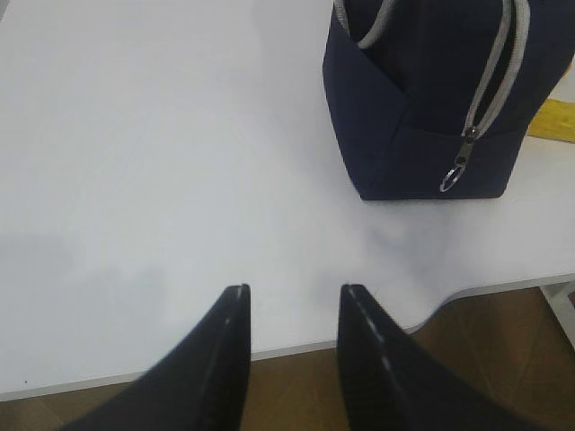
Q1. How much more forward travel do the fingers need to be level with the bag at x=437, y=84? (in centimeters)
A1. 21.7 centimeters.

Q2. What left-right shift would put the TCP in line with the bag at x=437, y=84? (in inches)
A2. 3.9 inches to the right.

